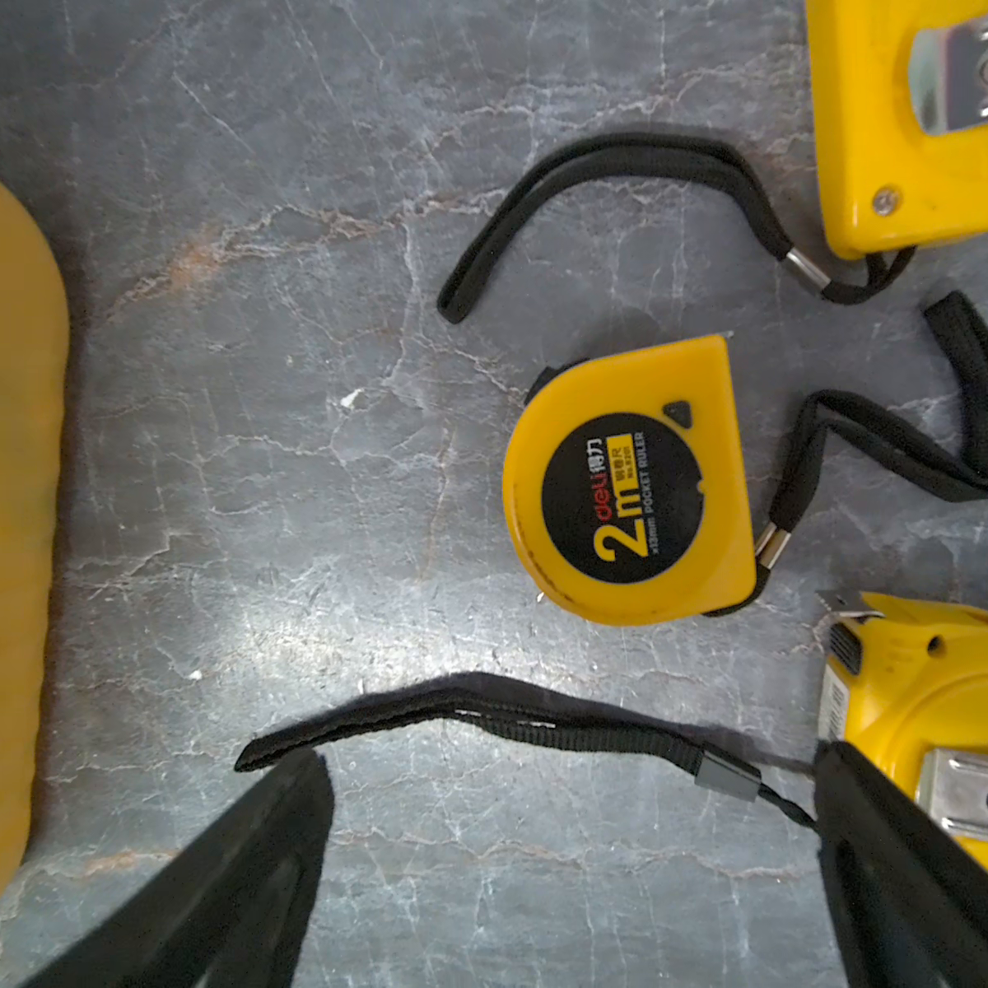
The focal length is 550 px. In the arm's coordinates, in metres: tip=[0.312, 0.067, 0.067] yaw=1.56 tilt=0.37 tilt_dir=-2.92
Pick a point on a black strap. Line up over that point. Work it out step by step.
Black strap: at (635, 152)
Spot straight below the gripper: (589, 650)
Error right in the image ~ 0.011 m
Error up in the image ~ 0.120 m
Image right, in the arm's axes = (cos(yaw), sin(yaw)) = (cos(1.56), sin(1.56)) = (0.011, 1.000)
Image up, in the arm's axes = (-sin(yaw), cos(yaw)) = (-1.000, 0.011)
Move = error right * image right + error up * image up = 0.011 * (0.011, 1.000) + 0.120 * (-1.000, 0.011) = (-0.120, 0.012) m
New position = tip + move = (0.312, 0.067) + (-0.120, 0.012) = (0.192, 0.079) m
Distance to move = sqrt((-0.120)**2 + 0.012**2) = 0.121 m
Lined up already (within 0.02 m)? 0.121 >= 0.02, so no
